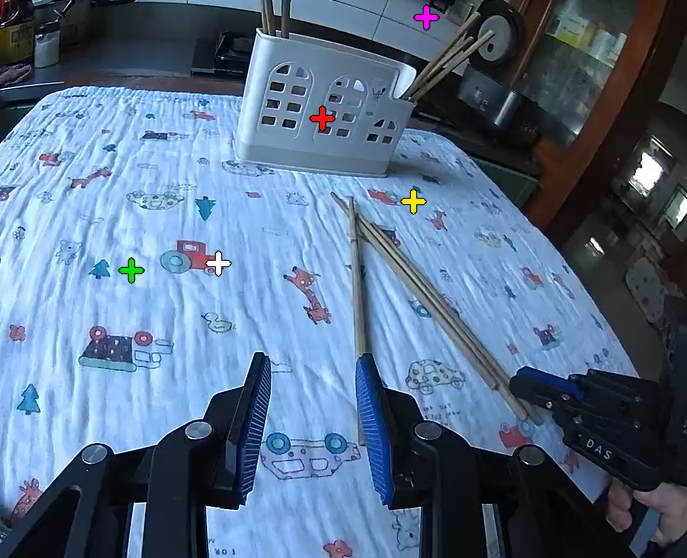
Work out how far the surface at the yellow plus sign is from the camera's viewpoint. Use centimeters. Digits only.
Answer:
42.0
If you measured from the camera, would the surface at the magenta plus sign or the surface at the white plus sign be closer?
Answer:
surface at the white plus sign
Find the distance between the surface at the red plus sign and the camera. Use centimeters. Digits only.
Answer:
34.4
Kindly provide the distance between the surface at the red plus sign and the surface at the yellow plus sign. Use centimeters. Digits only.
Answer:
15.2
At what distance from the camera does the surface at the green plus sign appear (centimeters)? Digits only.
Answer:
21.1
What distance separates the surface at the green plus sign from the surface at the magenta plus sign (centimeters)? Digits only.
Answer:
136.7
